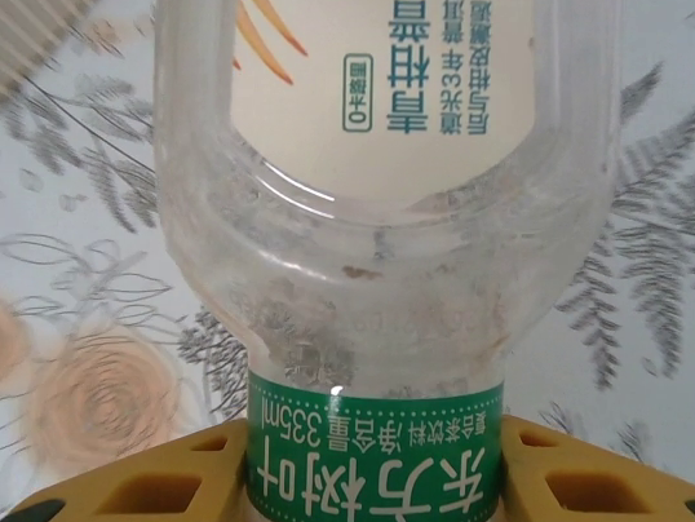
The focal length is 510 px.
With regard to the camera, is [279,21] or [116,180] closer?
[279,21]

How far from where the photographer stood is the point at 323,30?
0.075m

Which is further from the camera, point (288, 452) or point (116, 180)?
point (116, 180)

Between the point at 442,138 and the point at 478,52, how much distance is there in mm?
14

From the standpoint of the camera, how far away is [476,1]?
0.073 meters

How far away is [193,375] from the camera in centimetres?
14.2

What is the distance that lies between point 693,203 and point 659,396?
2.31 inches

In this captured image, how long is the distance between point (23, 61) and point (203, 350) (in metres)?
0.098

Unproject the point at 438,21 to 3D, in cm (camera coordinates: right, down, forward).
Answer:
(1.3, -3.5, 7.3)

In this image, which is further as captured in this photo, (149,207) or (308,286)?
(149,207)

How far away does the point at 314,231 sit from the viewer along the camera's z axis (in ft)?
0.252

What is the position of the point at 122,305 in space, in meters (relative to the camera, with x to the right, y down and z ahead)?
(-0.063, 0.013, 0.145)

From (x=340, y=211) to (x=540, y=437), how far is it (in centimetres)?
4.9

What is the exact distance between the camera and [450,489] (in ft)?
0.223

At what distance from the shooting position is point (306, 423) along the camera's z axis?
0.224 ft

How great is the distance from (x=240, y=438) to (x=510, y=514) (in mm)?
43

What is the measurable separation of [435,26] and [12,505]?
0.511ft

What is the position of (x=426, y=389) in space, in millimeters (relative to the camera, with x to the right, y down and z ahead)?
(11, 17, 68)

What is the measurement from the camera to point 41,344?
0.472ft

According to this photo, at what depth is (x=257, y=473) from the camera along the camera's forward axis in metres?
0.074

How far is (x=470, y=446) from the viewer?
6.9cm
